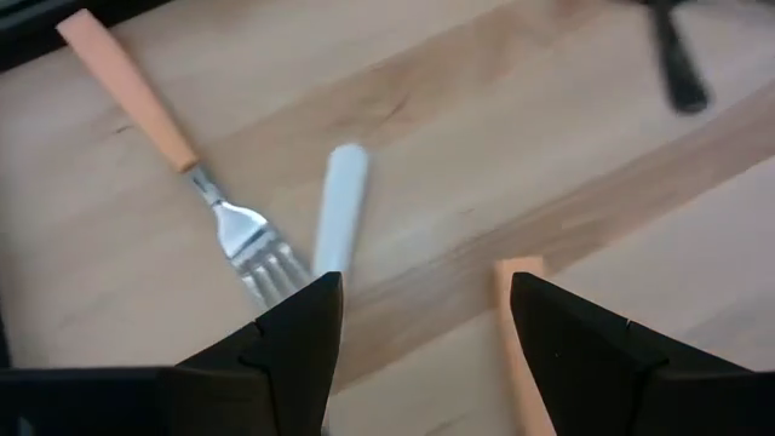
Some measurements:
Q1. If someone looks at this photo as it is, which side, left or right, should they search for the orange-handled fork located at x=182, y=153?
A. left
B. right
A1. A. left

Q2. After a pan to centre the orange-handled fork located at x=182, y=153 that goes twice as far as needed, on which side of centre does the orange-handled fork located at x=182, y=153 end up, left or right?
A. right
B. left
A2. A. right

